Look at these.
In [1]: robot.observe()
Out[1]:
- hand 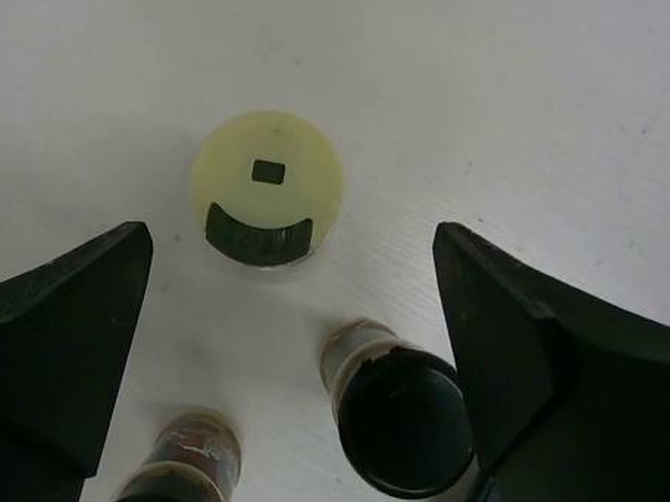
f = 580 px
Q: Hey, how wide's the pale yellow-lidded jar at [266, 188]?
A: 0.045 metres
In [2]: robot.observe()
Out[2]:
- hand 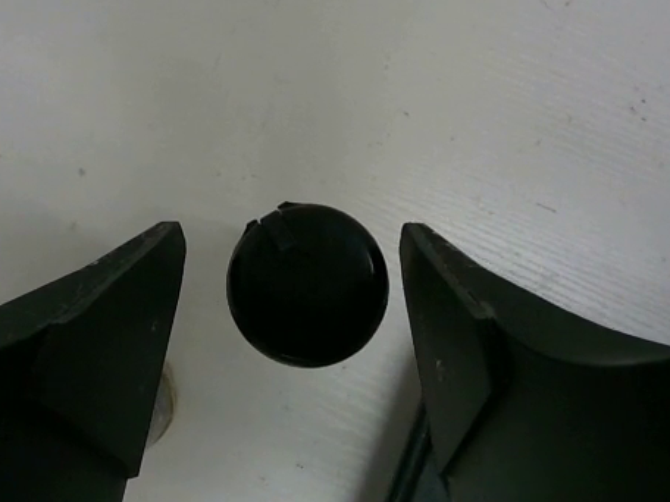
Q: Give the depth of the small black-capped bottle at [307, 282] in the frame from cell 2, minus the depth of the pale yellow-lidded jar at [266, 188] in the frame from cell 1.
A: -0.027 metres
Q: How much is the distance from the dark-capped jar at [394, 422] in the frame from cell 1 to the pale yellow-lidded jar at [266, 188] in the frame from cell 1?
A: 0.076 metres
